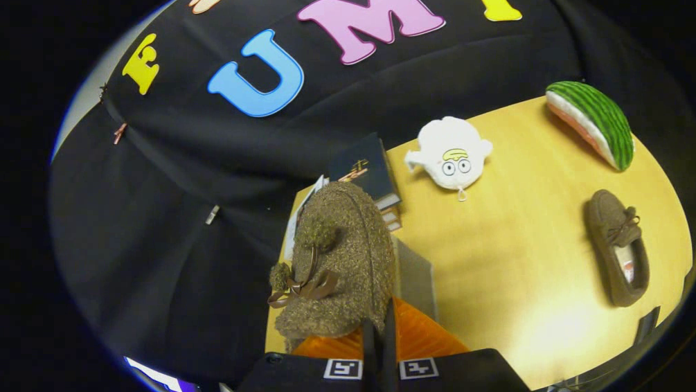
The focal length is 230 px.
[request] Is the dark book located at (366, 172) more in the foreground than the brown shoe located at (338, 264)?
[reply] no
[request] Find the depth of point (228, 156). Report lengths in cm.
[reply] 80.8 centimeters
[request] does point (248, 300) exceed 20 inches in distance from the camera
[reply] yes
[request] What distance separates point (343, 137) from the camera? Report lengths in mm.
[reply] 786 millimeters
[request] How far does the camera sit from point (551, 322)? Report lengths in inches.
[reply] 7.6 inches
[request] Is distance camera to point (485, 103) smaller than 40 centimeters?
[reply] no
